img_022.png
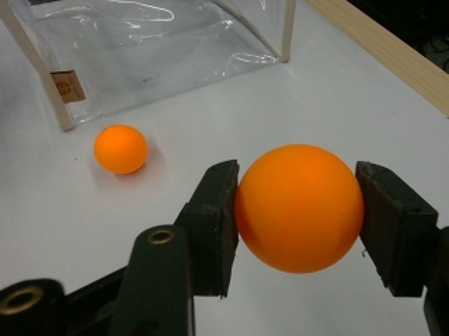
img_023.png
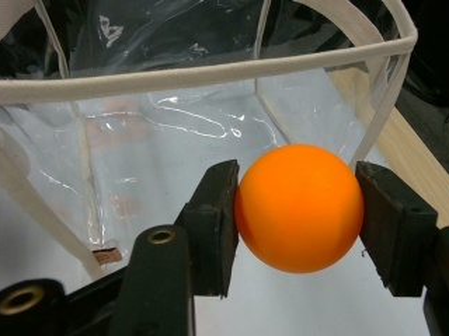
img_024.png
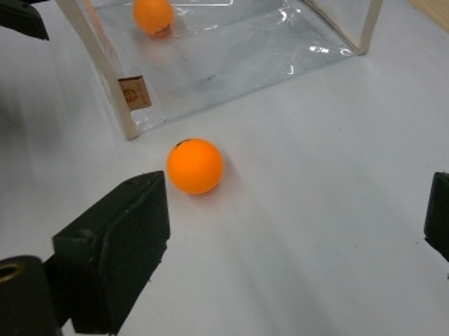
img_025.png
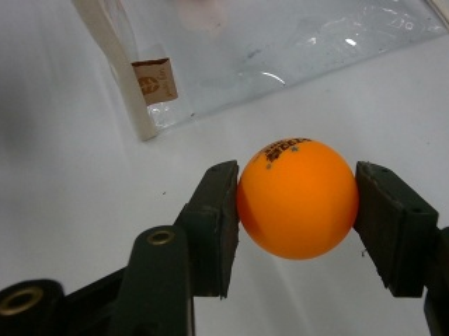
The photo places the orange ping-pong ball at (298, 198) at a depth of 7.2 cm.
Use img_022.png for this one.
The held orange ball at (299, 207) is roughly 3.7 cm across.
